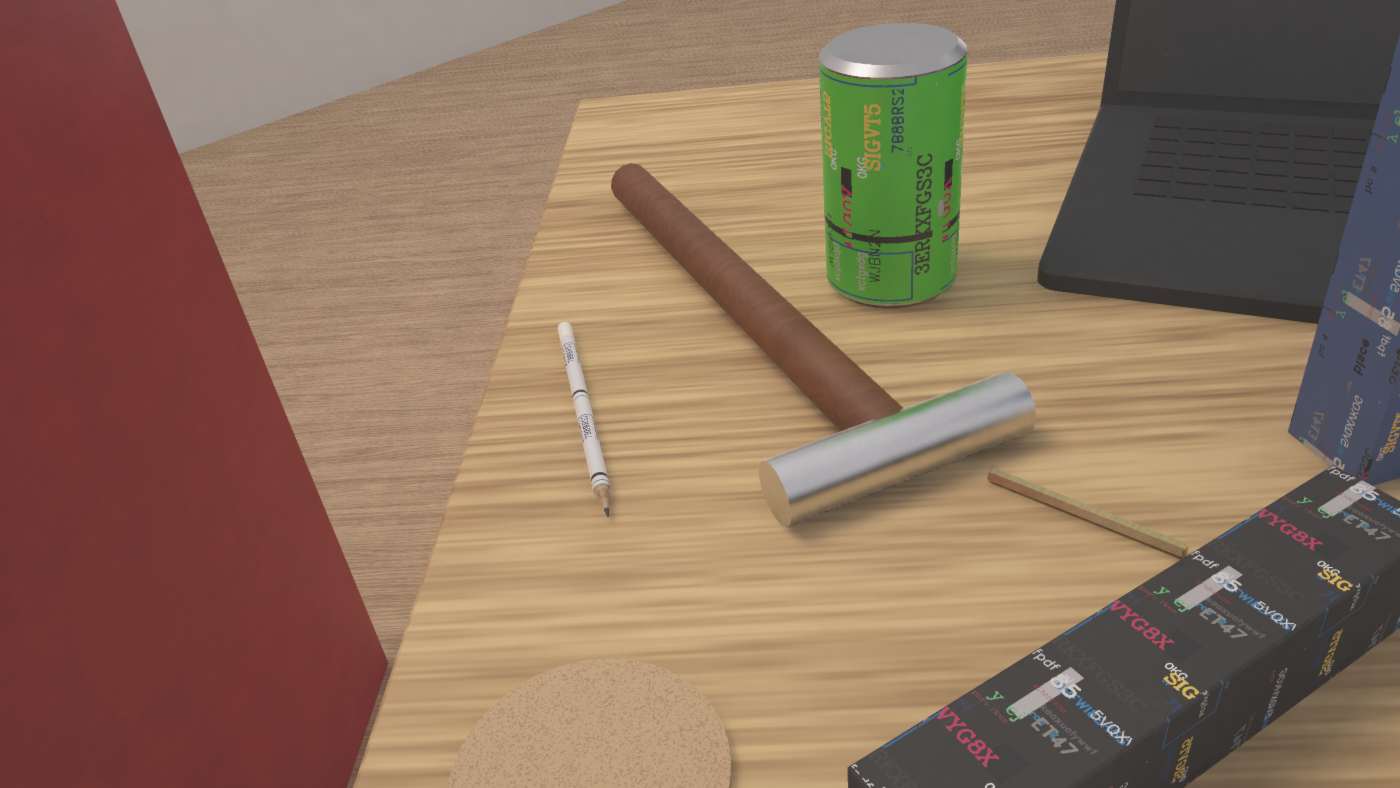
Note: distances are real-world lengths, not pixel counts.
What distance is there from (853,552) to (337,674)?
33.60 inches

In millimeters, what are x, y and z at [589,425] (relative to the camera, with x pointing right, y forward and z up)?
(-48, 457, -14)

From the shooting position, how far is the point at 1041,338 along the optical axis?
488 millimetres

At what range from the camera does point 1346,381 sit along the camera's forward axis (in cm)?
38.1

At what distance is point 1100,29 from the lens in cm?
273.5

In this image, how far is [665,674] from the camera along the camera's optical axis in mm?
346

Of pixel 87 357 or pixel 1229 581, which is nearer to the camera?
pixel 1229 581

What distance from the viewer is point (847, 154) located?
481 mm

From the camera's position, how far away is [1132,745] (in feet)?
0.87

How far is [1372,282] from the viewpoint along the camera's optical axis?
0.36 metres

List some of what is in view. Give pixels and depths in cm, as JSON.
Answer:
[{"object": "can", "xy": [892, 161], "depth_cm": 47.3}]

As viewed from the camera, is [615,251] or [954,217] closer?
[954,217]

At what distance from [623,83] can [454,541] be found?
251.3cm

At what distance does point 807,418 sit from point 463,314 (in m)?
1.49

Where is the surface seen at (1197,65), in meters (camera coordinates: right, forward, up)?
(0.303, 0.642, 0.200)

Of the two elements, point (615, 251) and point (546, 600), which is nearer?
point (546, 600)

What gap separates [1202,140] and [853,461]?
1.190 ft

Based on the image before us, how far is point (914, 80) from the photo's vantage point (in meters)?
0.45
